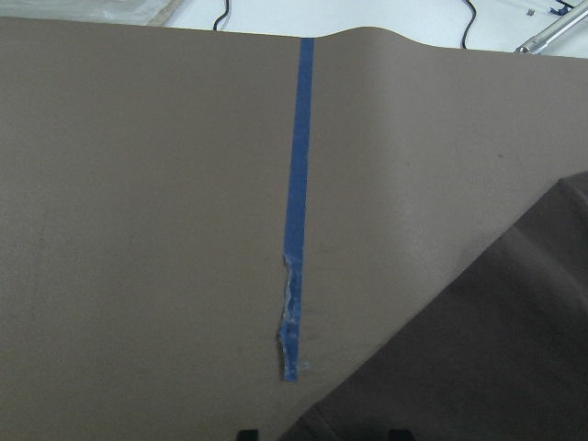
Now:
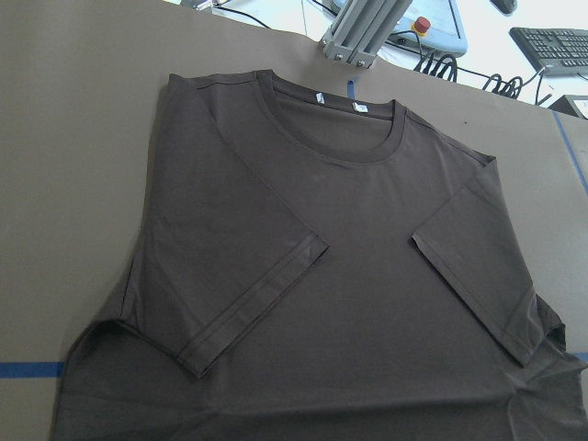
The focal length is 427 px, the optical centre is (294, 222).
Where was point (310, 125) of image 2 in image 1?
out of view
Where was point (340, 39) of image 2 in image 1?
out of view
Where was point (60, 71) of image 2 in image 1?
[440, 175]
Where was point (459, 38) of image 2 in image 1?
out of view
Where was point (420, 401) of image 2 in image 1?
out of view
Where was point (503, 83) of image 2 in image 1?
out of view
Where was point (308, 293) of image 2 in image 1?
out of view
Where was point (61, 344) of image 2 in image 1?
out of view
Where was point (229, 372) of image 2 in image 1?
out of view
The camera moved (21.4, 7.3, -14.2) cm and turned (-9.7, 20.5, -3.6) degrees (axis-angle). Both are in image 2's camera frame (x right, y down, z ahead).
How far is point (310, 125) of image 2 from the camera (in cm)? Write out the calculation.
Same point in image 1: out of view, so can't triangulate
Depth by eye: about 48.4 cm
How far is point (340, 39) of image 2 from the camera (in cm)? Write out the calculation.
Same point in image 1: out of view, so can't triangulate
Depth by eye: about 52.1 cm
